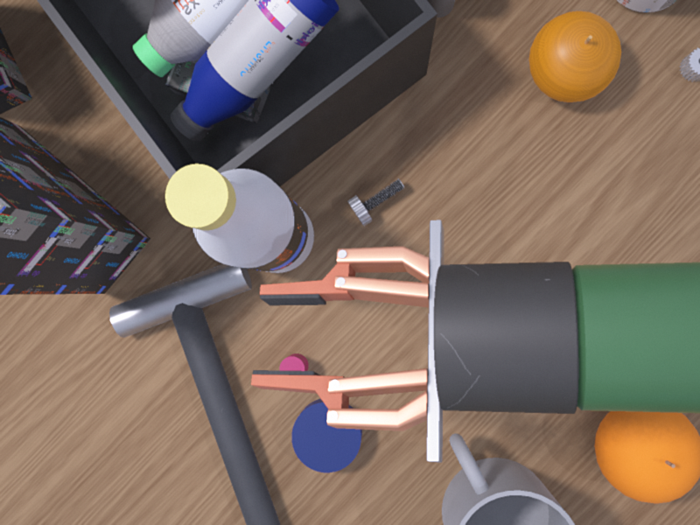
- Could you estimate how far the hammer at (206, 372) is from the camera, in inches? No need to be exact. Don't use digits.
- Twenty inches
- Could you estimate how far the mug at (494, 486) is from the camera, in inches? No need to be exact. Don't use digits.
- Eighteen inches
- Could you estimate how far the spot at (230, 446) is from the camera, in inches? No need to be exact. Don't use digits.
- Twenty inches
- Could you estimate how far the cylinder at (323, 440) is from the camera, in inches? No need to be exact. Don't use digits.
- Twenty inches
- Could you estimate how far the bottle at (248, 59) is from the camera, in inches? No need to be exact. Don't use digits.
- Eighteen inches
